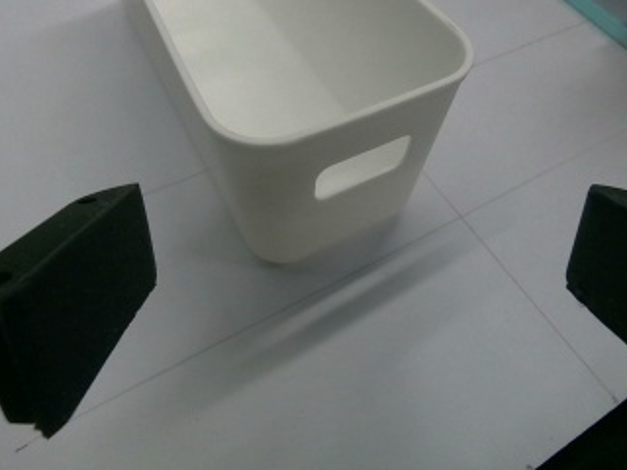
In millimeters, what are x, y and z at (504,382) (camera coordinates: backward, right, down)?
(-179, 83, 64)

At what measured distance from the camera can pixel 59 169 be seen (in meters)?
0.24

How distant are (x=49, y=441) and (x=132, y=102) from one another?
18.8 cm

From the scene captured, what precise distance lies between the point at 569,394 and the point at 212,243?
0.18 m

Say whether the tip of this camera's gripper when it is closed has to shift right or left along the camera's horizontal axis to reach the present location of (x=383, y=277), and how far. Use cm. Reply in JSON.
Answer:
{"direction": "right", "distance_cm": 2.4}

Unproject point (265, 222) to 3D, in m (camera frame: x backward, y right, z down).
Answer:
(-0.167, -0.018, -0.005)

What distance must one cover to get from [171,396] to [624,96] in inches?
12.57

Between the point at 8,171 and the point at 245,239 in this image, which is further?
the point at 8,171

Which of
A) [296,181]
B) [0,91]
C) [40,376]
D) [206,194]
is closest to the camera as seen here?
[40,376]

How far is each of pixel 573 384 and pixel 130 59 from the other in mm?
314

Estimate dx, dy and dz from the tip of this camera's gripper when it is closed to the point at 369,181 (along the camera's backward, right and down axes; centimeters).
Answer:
(-6.3, 1.3, -1.7)

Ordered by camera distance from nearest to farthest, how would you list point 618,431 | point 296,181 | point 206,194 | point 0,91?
point 296,181 → point 618,431 → point 206,194 → point 0,91

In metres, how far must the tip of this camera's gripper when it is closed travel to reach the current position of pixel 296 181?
0.04

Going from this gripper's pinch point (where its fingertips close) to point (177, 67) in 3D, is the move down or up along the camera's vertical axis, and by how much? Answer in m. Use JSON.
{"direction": "up", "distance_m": 0.050}

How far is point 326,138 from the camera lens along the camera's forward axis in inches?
5.10

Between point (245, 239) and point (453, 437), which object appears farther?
point (245, 239)

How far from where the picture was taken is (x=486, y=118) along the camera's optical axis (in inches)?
10.15

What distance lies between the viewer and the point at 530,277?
0.20 m

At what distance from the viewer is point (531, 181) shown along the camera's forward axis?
0.23 metres

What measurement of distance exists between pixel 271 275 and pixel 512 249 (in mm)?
122

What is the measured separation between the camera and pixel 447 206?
22.5 centimetres

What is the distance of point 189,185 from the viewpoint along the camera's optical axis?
0.23m

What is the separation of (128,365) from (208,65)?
0.19 m

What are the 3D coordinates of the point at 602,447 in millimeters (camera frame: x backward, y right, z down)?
(-165, 117, 86)

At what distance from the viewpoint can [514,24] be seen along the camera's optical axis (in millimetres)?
306

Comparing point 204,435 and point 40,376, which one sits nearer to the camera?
point 40,376

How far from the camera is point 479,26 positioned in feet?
1.00
